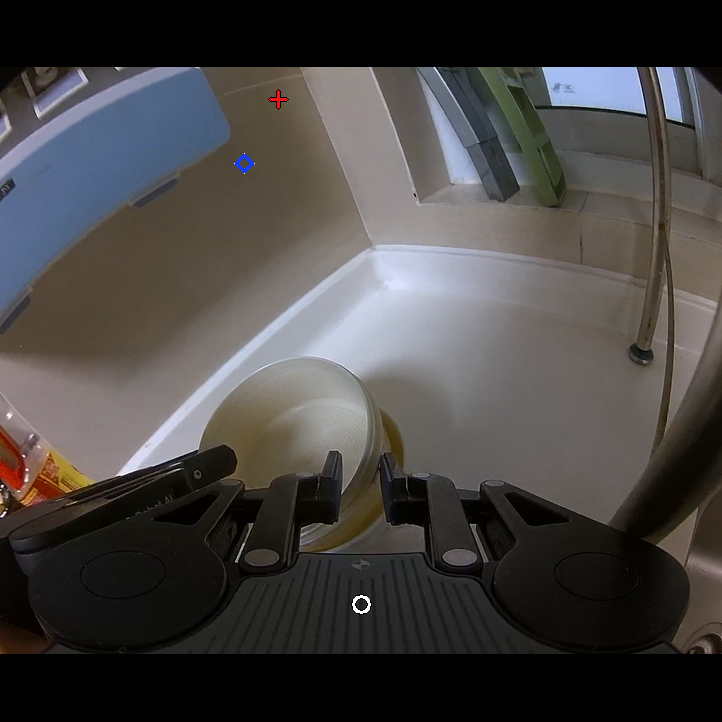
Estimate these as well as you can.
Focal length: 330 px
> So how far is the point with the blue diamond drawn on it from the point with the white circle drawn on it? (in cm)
39.3
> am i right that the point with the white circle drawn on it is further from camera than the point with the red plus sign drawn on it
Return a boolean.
False
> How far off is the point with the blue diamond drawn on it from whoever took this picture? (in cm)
29.8
